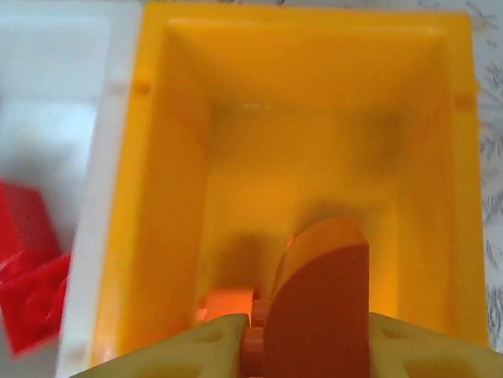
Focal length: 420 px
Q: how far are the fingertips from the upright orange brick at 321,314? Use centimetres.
2.4 cm.

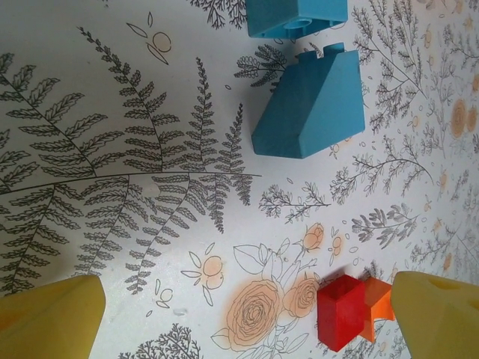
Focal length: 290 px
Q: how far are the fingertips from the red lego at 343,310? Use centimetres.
12.1 cm.

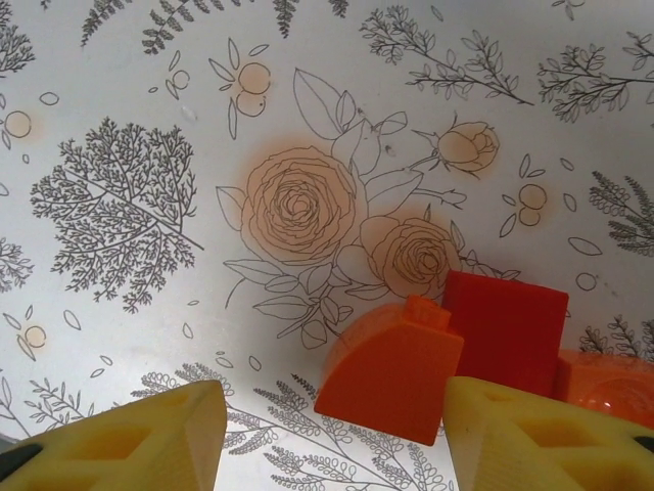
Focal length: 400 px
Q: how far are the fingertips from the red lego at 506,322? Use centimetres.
5.4 cm.

